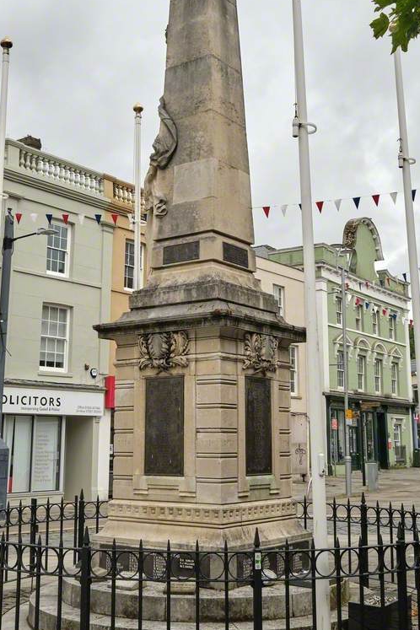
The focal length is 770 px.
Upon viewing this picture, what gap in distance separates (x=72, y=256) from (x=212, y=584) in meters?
19.5

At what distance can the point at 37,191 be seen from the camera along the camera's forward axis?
25.6m

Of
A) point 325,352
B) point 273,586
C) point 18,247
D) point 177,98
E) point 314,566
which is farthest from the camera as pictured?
point 325,352

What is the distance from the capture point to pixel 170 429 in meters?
9.43

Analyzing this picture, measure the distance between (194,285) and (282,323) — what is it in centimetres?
141

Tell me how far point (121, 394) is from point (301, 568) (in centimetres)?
308

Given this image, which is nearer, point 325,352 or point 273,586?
point 273,586

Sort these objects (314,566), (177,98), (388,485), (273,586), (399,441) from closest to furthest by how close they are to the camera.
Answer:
(314,566), (273,586), (177,98), (388,485), (399,441)

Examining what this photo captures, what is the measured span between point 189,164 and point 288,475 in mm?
4355

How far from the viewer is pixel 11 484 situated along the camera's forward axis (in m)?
24.6

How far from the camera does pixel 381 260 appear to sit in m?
47.1

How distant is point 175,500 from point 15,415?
55.0ft

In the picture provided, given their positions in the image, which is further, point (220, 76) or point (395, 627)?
point (220, 76)

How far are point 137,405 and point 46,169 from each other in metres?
18.2

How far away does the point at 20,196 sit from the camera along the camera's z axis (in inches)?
977

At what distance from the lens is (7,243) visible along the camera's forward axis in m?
16.8

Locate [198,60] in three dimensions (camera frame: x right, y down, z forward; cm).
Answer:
(-16, -350, 1033)

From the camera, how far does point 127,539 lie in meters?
9.31

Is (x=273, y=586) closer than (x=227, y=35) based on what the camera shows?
Yes

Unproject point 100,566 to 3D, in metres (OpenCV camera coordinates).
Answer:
(-1.32, 3.01, 9.45)

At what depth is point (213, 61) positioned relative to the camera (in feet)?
33.7

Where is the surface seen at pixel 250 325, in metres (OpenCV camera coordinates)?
(0.50, 0.13, 9.53)

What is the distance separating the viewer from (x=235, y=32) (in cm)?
1084
